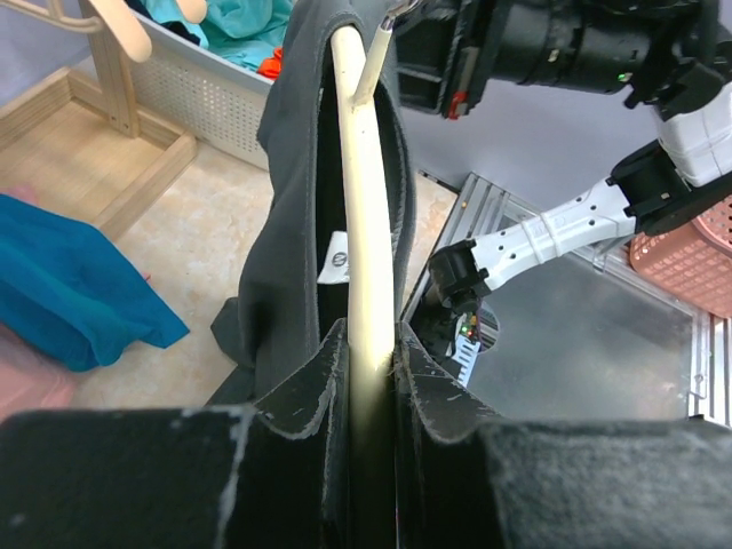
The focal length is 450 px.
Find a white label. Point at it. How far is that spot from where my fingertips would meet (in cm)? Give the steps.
Where the fingertips would meet: at (374, 332), depth ≈ 14.9 cm
White label: at (334, 273), depth ≈ 18.1 cm
Forward = object depth − fingertip depth = 18.1 − 14.9 = 3.2 cm
Right of the fingertips ≈ -1.6 cm
Down from the fingertips ≈ -2.0 cm
Straight-line distance = √(forward² + right² + down²) = √(3.2² + (-1.6)² + (-2.0)²) = 4.1 cm
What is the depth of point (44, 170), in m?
0.660
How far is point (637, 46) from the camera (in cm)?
28.9
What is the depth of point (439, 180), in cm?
89.0
